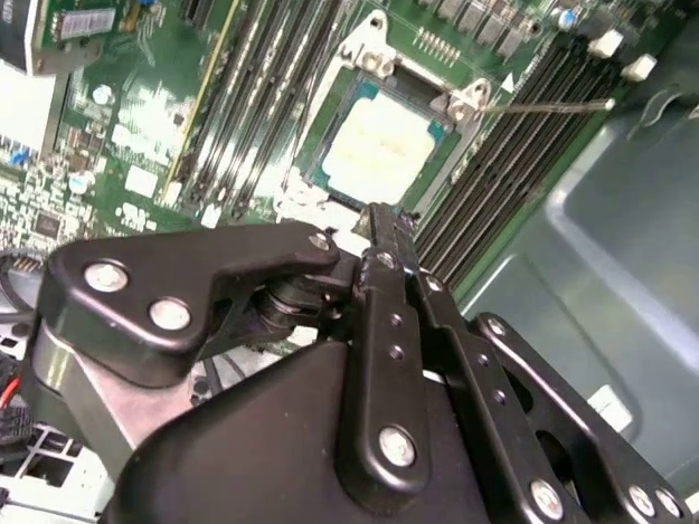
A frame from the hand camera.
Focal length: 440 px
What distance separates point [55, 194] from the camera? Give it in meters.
0.218
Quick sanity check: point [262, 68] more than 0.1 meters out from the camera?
Yes
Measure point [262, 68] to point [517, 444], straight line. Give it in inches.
7.0
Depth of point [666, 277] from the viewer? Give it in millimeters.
159
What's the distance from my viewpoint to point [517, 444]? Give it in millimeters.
74
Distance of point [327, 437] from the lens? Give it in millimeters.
66
